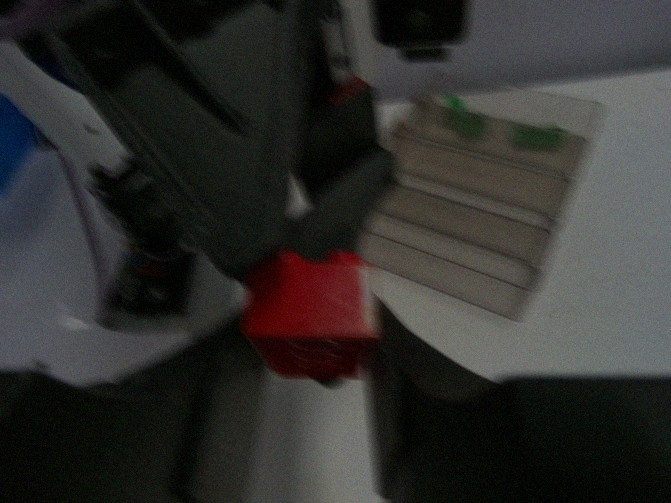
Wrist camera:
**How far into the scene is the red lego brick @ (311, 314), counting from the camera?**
9.7 cm

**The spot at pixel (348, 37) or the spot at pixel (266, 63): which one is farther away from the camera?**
the spot at pixel (348, 37)

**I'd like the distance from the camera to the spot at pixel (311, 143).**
18.3 cm

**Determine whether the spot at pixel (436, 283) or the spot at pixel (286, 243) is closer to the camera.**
the spot at pixel (286, 243)

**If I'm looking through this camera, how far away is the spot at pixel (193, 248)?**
52.1 cm

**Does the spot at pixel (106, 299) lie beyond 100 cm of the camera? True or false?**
false

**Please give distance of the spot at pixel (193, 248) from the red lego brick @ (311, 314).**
46.0 cm

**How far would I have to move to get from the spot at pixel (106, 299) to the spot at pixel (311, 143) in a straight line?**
43.0 cm

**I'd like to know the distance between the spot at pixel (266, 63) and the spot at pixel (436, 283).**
38.5 cm

